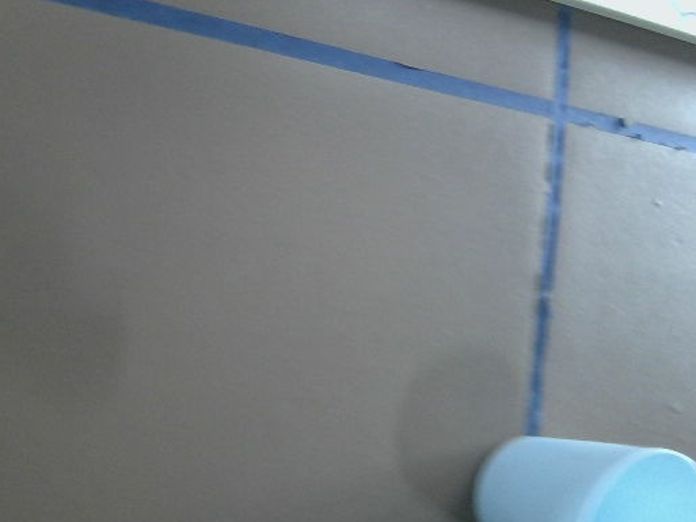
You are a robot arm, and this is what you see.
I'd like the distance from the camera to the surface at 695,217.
Roughly 39.5 cm.

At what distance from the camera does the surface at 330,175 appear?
Looks like 29.6 cm.

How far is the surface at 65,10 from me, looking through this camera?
I'd estimate 25.3 cm.

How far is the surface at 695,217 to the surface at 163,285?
About 32.3 cm.

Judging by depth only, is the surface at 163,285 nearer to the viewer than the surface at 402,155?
Yes

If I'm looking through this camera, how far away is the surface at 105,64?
Somewhere near 25.8 cm.

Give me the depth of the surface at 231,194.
Roughly 27.6 cm from the viewpoint.

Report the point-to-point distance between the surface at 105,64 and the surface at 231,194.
My estimate is 7.3 cm.

